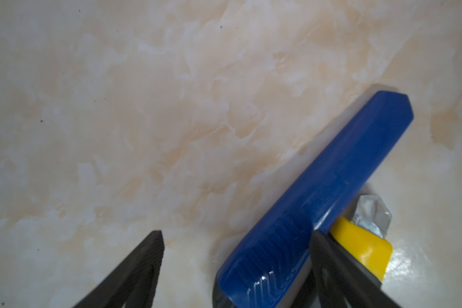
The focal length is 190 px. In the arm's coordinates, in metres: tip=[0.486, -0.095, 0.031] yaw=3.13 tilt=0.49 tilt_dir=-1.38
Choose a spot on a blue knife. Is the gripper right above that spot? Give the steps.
Blue knife: pixel (320, 181)
Where the gripper would land: (240, 223)
Error right in the picture ≈ 0.043 m
Error up in the picture ≈ 0.028 m
Picture right, in the arm's axes = (cos(yaw), sin(yaw)) = (cos(3.13), sin(3.13)) = (-1.000, 0.012)
Picture up, in the arm's axes = (-sin(yaw), cos(yaw)) = (-0.012, -1.000)
Move = error right · picture right + error up · picture up = 0.043 · (-1.000, 0.012) + 0.028 · (-0.012, -1.000) = (-0.043, -0.027) m
Target = tip + move = (0.486, -0.095) + (-0.043, -0.027) = (0.443, -0.122) m
Length of the move = √((-0.043)² + (-0.027)²) = 0.051 m
Lined up (within 0.02 m)? 0.051 ≥ 0.02, so no
